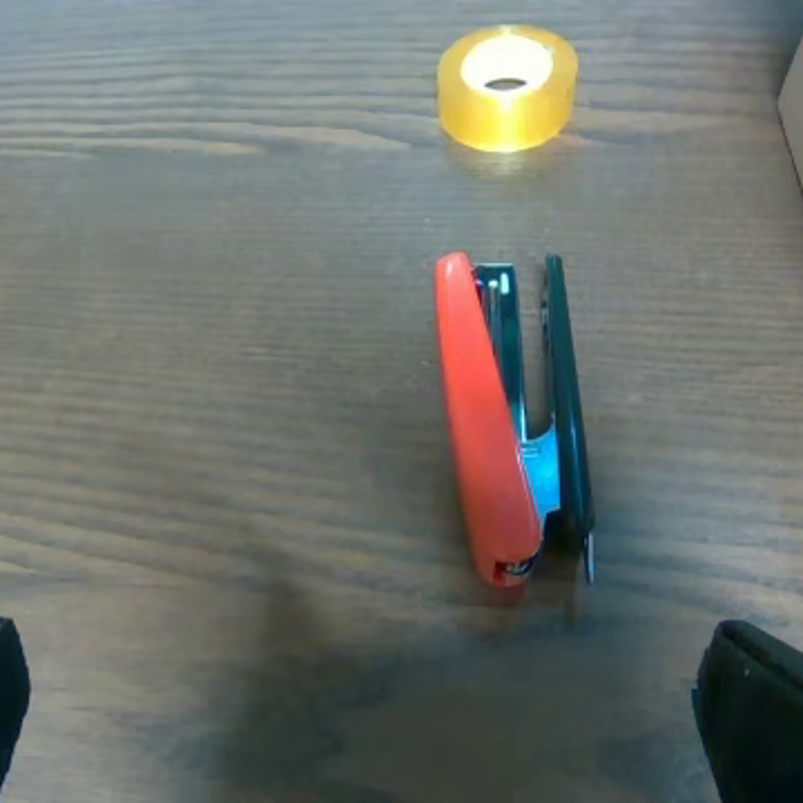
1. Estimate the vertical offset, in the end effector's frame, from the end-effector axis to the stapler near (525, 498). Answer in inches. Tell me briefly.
Move 1.0 inches down.
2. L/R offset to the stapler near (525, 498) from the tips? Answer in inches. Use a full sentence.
Relative to the jaws, the side-to-side position of the stapler near (525, 498) is 1.7 inches to the right.
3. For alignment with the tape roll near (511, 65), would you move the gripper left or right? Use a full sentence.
For alignment with the tape roll near (511, 65), the direction of travel is right.
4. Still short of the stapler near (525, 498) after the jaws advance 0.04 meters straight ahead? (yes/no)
Yes.
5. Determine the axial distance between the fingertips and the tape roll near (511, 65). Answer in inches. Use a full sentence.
Along the gripper's pointing direction, the tape roll near (511, 65) lies ahead of the fingertips by 9.2 inches.
